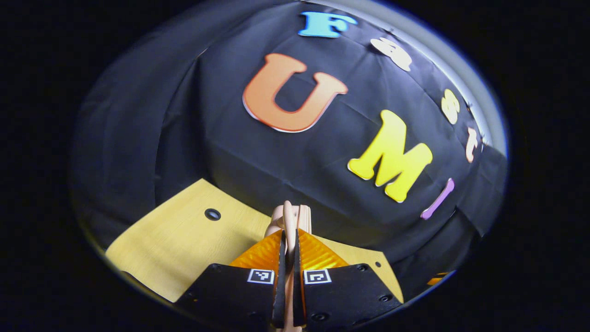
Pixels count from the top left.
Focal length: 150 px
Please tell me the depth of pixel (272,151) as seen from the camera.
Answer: Roughly 453 mm.
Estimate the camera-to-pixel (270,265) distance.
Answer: Roughly 74 mm.
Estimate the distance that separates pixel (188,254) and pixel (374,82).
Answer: Roughly 768 mm.
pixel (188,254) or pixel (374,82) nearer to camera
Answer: Pixel (188,254).
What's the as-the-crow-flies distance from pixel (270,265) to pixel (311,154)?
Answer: Roughly 406 mm.
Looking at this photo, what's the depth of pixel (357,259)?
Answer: Roughly 480 mm.
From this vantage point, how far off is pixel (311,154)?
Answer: Roughly 456 mm.
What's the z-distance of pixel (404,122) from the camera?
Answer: Roughly 409 mm.
